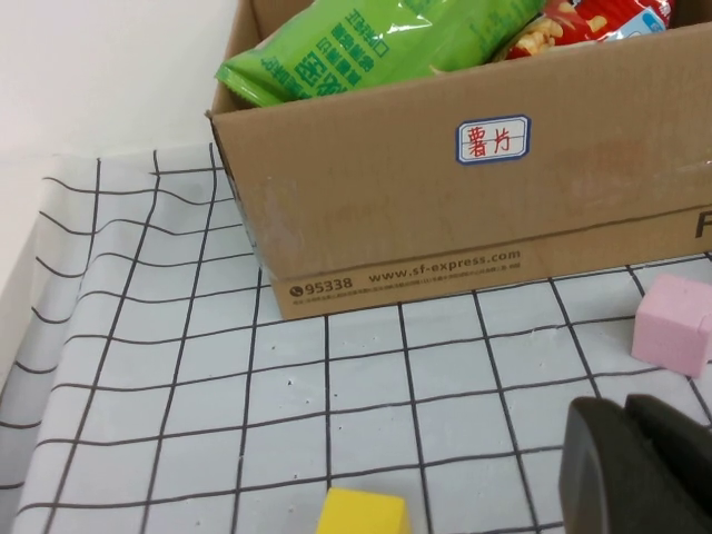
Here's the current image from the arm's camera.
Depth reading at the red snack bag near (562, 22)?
37.6 centimeters

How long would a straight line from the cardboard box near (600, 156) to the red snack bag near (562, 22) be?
7.8 centimeters

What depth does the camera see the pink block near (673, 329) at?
34.6 centimeters

